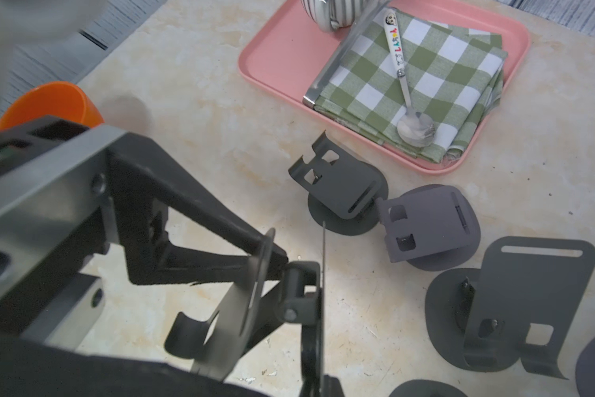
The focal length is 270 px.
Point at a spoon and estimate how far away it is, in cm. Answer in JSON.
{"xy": [416, 128], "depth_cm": 27.5}
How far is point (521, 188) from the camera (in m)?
0.264
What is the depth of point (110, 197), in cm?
9.6
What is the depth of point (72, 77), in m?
0.425
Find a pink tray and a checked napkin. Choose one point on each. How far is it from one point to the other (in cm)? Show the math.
Pink tray: pixel (282, 59), depth: about 35.1 cm
Checked napkin: pixel (453, 57), depth: about 30.1 cm
Difference across the image: about 20.3 cm
Depth difference = 35.1 - 30.1 = 5.0 cm
Total distance = sqrt(difference across the image^2 + depth difference^2) = sqrt(20.3^2 + 5.0^2) = 20.9 cm
